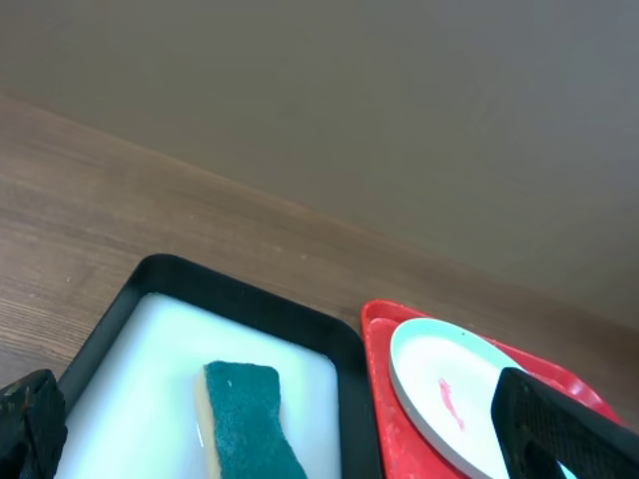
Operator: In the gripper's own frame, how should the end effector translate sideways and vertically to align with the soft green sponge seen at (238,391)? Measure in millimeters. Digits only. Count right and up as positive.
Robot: [-19, -84]
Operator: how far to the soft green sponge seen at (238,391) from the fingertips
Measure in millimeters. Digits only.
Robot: 119
